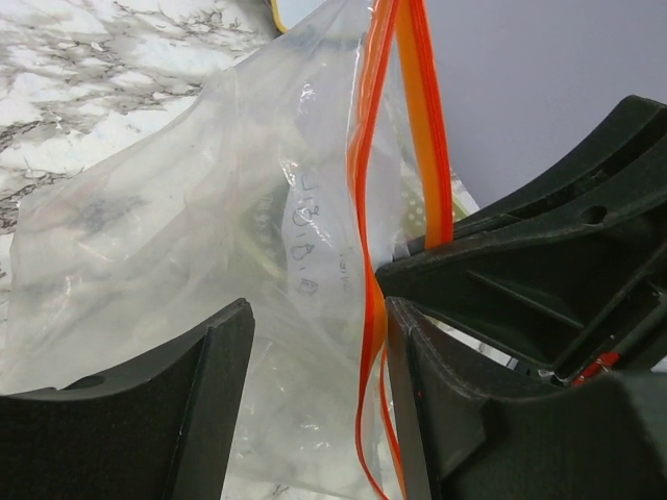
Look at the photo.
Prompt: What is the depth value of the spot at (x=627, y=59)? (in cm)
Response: 58.3 centimeters

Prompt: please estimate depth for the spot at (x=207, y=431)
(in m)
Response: 0.098 meters

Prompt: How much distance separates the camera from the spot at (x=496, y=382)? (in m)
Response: 0.072 meters

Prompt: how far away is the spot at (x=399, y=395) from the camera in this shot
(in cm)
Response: 12.4 centimeters

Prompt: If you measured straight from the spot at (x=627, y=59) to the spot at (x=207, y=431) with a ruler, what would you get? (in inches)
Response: 29.1 inches

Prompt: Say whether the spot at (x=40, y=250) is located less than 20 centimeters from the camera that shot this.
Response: no

